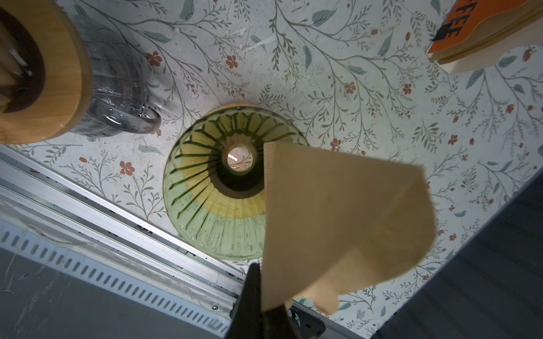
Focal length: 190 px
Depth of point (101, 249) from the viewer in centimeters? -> 27.2cm.
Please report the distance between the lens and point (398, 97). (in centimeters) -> 27.8cm.
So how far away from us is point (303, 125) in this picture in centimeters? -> 26.9cm.
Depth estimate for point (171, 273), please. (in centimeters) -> 30.4cm.
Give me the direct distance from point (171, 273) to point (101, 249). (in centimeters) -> 10.3cm.
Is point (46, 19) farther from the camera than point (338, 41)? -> No.
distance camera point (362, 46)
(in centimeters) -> 25.0cm.
